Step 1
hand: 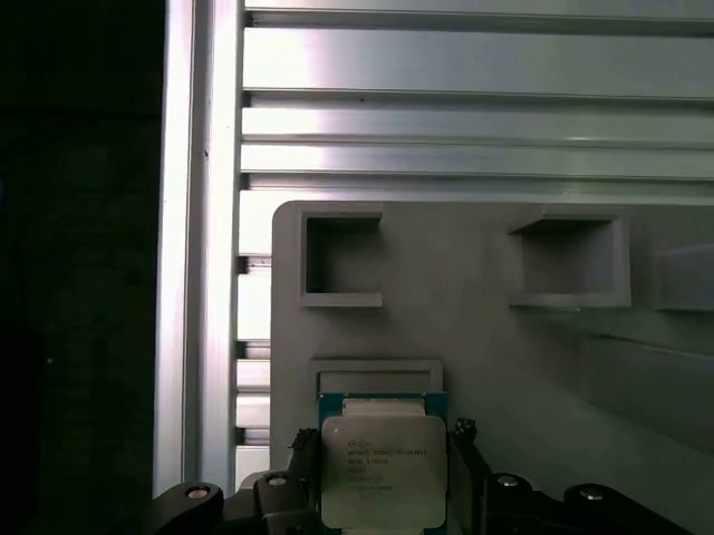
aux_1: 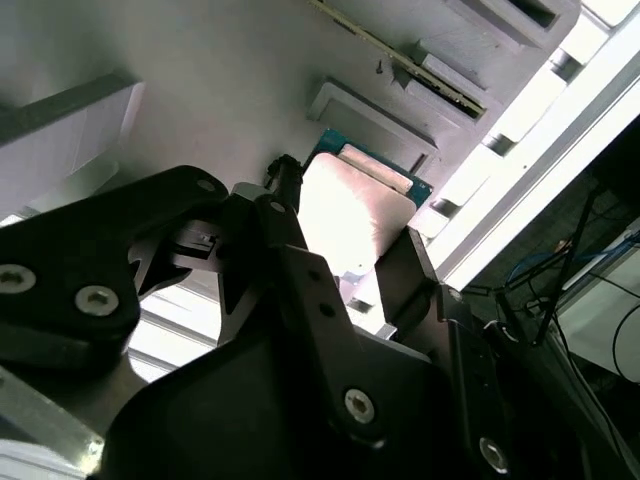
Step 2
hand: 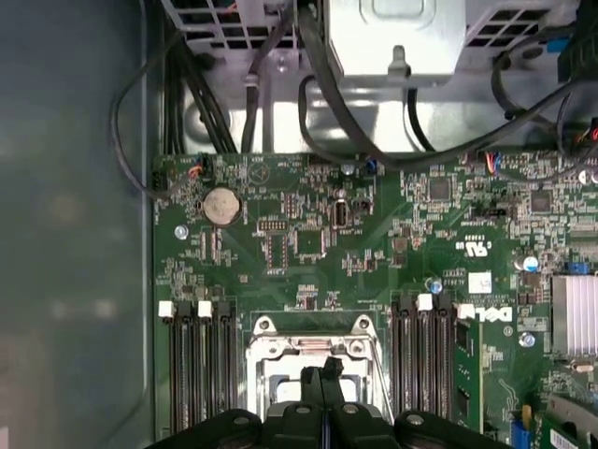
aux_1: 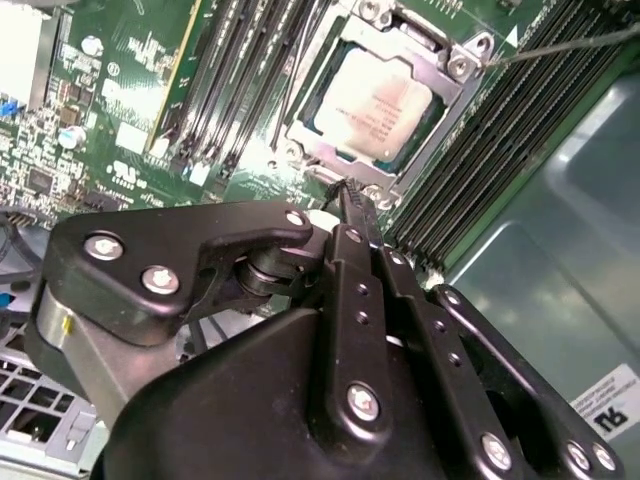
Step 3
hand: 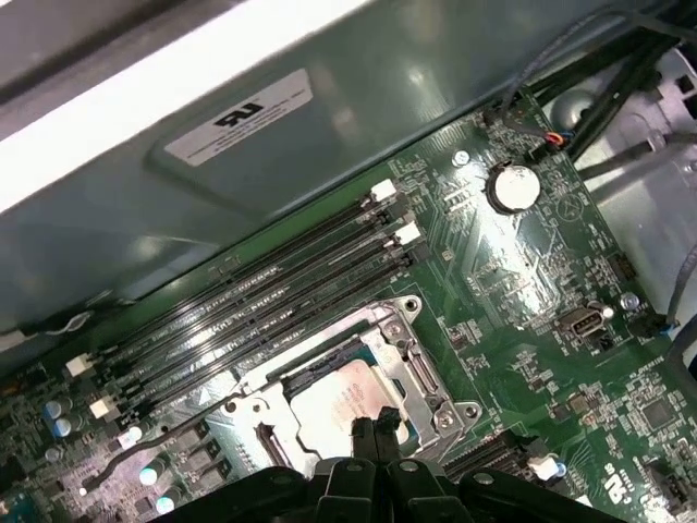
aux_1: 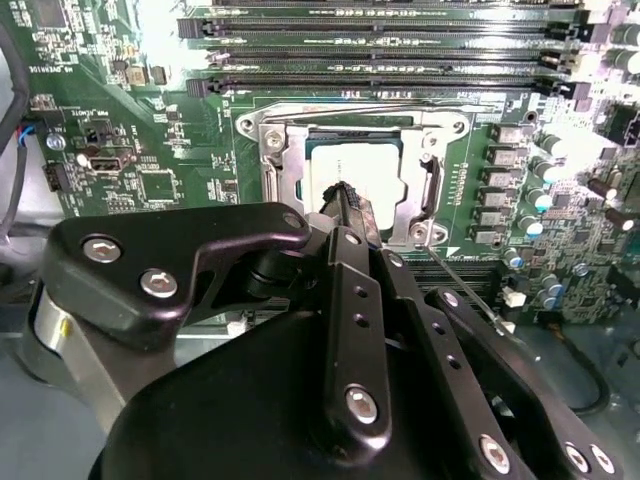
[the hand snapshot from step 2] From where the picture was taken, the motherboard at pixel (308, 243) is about two hundred eleven millimetres away.
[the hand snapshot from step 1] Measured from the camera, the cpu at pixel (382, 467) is one hundred forty-nine millimetres away.
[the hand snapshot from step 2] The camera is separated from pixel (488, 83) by two hundred twenty-five millimetres.
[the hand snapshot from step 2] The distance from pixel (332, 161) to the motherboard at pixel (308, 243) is forty-nine millimetres.
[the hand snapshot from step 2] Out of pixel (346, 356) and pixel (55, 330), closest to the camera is pixel (55, 330).
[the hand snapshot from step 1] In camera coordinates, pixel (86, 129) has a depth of one thousand forty-six millimetres.
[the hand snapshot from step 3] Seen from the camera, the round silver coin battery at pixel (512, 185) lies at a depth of one hundred ninety-two millimetres.
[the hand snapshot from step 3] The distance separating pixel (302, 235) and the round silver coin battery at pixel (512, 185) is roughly ninety-seven millimetres.
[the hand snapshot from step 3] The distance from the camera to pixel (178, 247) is one hundred fifty-nine millimetres.
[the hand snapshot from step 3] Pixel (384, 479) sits one hundred eleven millimetres from the camera.
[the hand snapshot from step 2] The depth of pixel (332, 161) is two hundred twelve millimetres.
